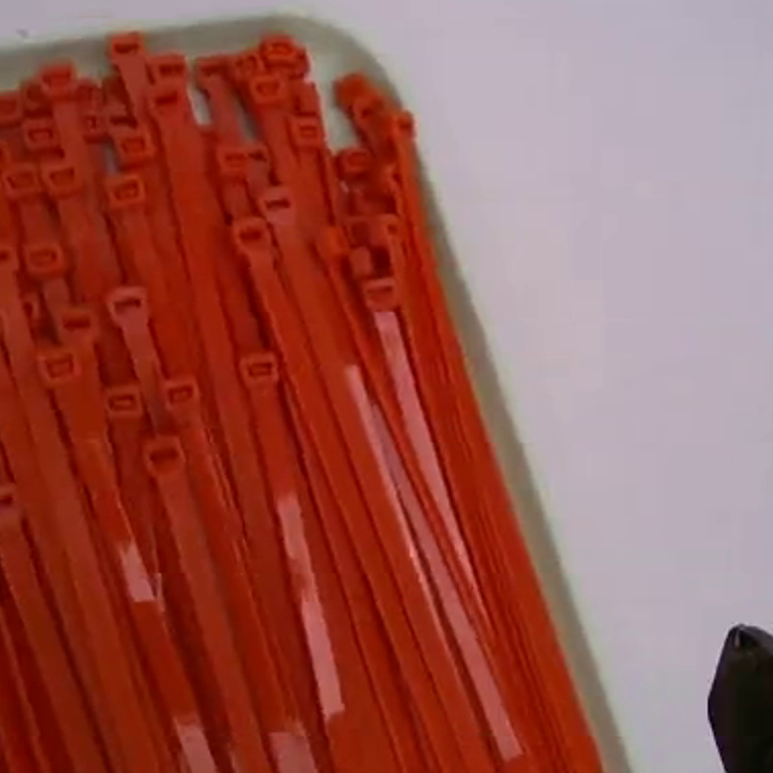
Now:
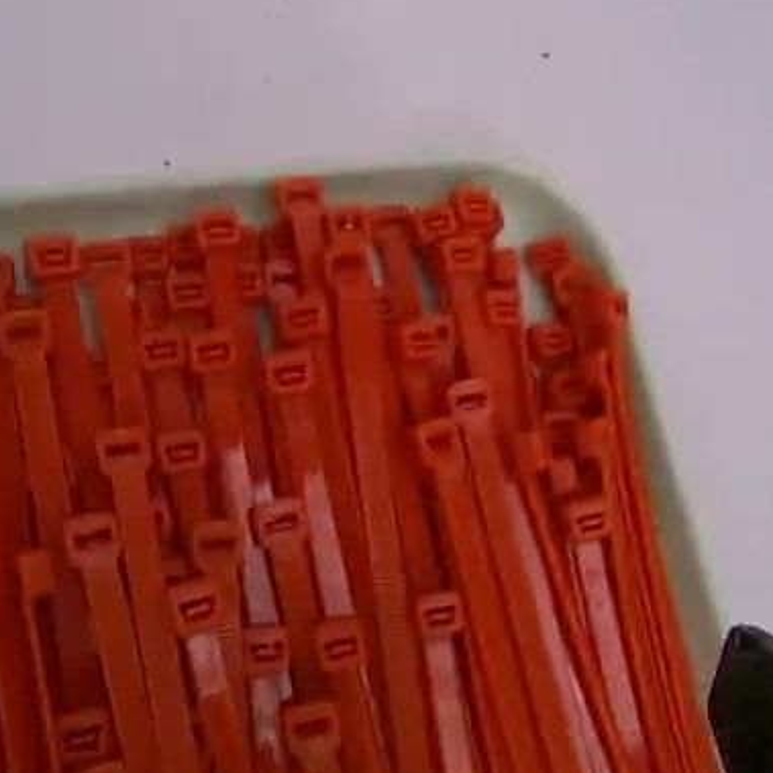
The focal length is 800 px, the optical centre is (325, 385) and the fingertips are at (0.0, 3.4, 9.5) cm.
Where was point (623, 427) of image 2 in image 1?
[411, 223]
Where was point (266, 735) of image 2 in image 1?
[128, 465]
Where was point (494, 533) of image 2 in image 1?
[303, 307]
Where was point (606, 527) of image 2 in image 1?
[395, 297]
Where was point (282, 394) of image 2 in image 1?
[121, 207]
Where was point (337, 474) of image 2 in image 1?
[171, 268]
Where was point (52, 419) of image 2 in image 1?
out of view
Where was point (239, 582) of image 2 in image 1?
[96, 351]
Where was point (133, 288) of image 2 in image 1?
out of view
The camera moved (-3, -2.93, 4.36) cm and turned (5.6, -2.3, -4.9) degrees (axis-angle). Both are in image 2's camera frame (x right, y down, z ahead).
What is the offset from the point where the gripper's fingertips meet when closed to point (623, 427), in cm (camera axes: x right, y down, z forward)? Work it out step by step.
Match in image 1: (411, 223)
Lens distortion: small
With the camera's turn undone = (411, 223) rotated by (-5.6, 2.3, 4.9) degrees = (452, 312)
Parallax in x = 452 - 623 = -171 px
Pixels from centre = 452 - 325 = 127 px
Depth = (focal length · move right - pixels from centre · move ahead) / parallax = (800 · (-3) - 127 · 4.36) / (-171) = (-2400 - 553.72) / (-171) = -2953.72 / (-171) = 17.3 cm
Right of the camera = (x - centre x) · depth / focal length = (623 - 325) · 17.3 / 800 = 6.4 cm
Down from the camera = (y - centre y) · depth / focal length = (427 - 385) · 17.3 / 800 = 0.9 cm
Offset = (right, down, depth) - fingertips = (6.4, 0.9, 17.3) - (0.0, 3.4, 9.5) = (6.4, -2.5, 7.8) cm
Would closing now pinch that exact spot? no
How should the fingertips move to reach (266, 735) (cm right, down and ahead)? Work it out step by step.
Match in image 1: (128, 465)
Lens distortion: small
With the camera's turn undone = (128, 465) rotated by (-5.6, 2.3, 4.9) degrees = (150, 528)
Parallax in y = 528 - 735 = -207 px
Pixels from centre = 528 - 385 = 143 px
Depth = (focal length · move down - pixels from centre · move ahead) / parallax = (800 · (-2.93) - 143 · 4.36) / (-207) = (-2344 - 623.48) / (-207) = -2967.48 / (-207) = 14.3 cm
Right of the camera = (x - centre x) · depth / focal length = (266 - 325) · 14.3 / 800 = -1.1 cm
Down from the camera = (y - centre y) · depth / focal length = (735 - 385) · 14.3 / 800 = 6.3 cm
Offset = (right, down, depth) - fingertips = (-1.1, 6.3, 14.3) - (0.0, 3.4, 9.5) = (-1.1, 2.9, 4.8) cm
Would closing now pinch that exact spot? no
